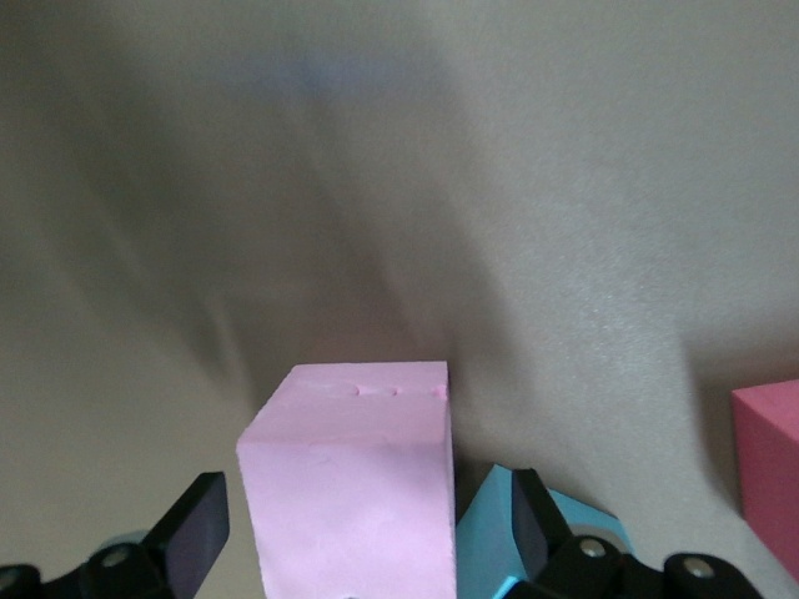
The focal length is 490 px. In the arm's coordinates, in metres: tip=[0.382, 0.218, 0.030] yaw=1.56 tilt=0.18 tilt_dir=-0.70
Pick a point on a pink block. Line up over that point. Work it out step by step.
Pink block: pixel (352, 479)
Spot straight below the gripper: (370, 477)
Error right in the picture ≈ 0.000 m
Error up in the picture ≈ 0.017 m
Picture right, in the arm's axes = (cos(yaw), sin(yaw)) = (cos(1.56), sin(1.56)) = (0.011, 1.000)
Picture up, in the arm's axes = (-sin(yaw), cos(yaw)) = (-1.000, 0.011)
Move = error right × picture right + error up × picture up = 0.000 × (0.011, 1.000) + 0.017 × (-1.000, 0.011) = (-0.017, 0.000) m
Goal = tip + move = (0.382, 0.218) + (-0.017, 0.000) = (0.365, 0.218) m
Length of the move = √((-0.017)² + 0.000²) = 0.017 m
Lined up before the move (within 0.02 m)? 0.017 < 0.02, so yes
